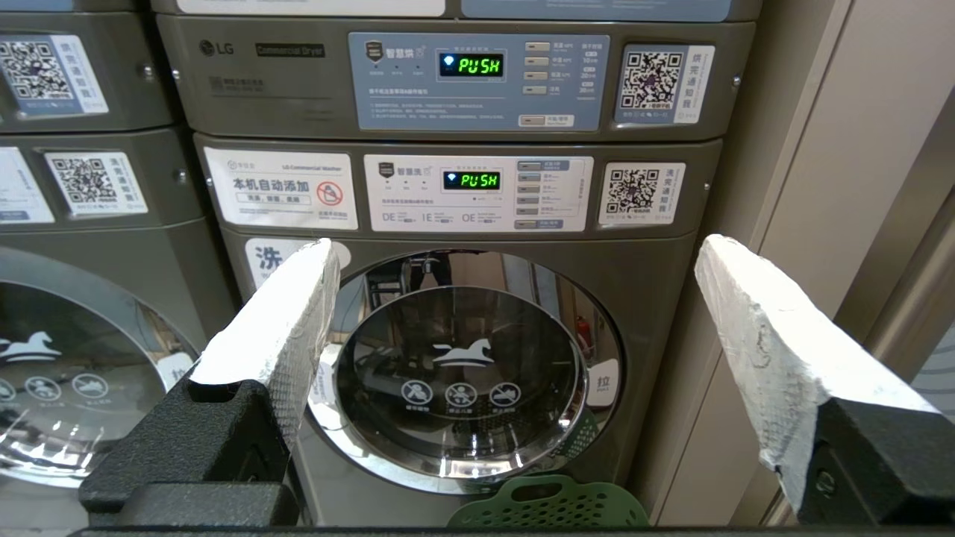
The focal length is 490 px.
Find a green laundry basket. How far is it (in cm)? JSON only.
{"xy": [575, 506], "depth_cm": 98.9}
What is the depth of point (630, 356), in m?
0.802
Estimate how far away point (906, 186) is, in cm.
59.9
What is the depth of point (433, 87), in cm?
54.5
